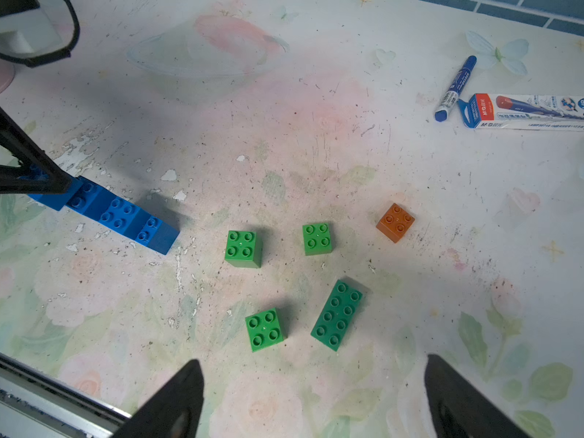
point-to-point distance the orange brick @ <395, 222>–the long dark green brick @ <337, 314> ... 0.122 meters.
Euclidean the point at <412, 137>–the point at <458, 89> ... 0.091 meters.
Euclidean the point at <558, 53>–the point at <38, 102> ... 0.839 meters.
